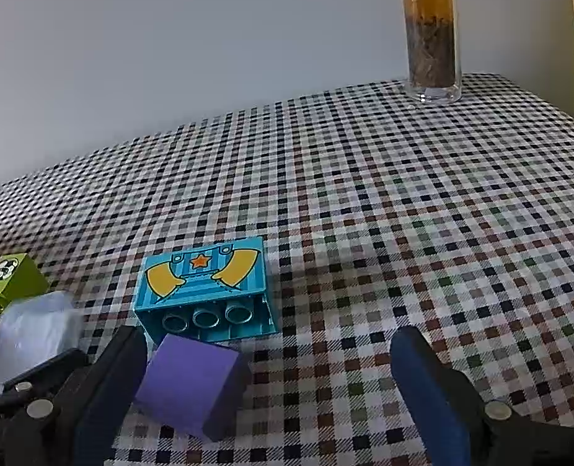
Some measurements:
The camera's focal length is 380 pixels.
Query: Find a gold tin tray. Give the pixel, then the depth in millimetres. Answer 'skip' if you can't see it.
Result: skip
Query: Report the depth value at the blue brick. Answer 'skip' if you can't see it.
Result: Roughly 162 millimetres
